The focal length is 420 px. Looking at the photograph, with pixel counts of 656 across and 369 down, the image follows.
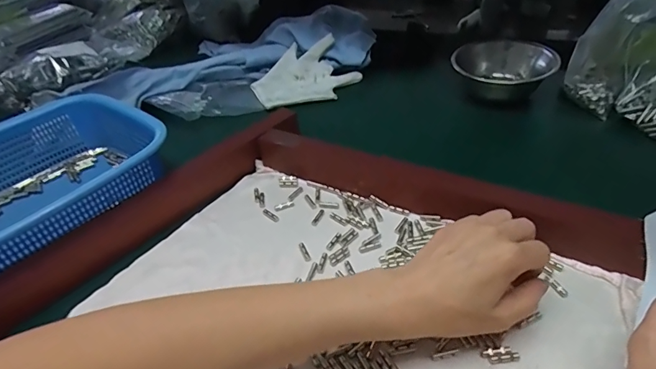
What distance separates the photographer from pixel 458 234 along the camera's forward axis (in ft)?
0.957

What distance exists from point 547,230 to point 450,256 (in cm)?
13.0

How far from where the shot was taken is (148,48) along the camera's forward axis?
2.590 ft

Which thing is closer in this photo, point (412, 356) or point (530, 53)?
point (412, 356)

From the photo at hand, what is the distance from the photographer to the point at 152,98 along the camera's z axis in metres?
0.615

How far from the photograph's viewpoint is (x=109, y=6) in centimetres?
89.7

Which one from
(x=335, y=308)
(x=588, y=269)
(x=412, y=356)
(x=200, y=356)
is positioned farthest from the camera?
(x=588, y=269)

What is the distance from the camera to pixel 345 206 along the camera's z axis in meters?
0.423

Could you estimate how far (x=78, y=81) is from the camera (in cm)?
61.3

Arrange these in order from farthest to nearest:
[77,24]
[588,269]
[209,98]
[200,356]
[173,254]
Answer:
[77,24], [209,98], [173,254], [588,269], [200,356]

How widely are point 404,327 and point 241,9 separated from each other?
2.360 ft

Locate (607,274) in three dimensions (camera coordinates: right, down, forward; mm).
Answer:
(221, 71, 331)

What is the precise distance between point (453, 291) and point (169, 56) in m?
0.745

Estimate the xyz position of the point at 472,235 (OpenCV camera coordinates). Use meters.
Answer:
(0.099, 0.035, 0.287)

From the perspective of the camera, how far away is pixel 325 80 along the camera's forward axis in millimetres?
632

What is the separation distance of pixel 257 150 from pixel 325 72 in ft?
0.696

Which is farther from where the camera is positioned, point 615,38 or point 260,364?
point 615,38

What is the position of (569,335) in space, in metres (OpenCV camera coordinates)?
(0.173, 0.108, 0.301)

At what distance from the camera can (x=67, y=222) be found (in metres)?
0.375

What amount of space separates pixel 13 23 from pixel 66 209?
499 mm

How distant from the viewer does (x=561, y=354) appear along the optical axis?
11.45 inches

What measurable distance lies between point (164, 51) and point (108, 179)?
507 millimetres

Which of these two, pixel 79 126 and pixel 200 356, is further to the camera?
pixel 79 126
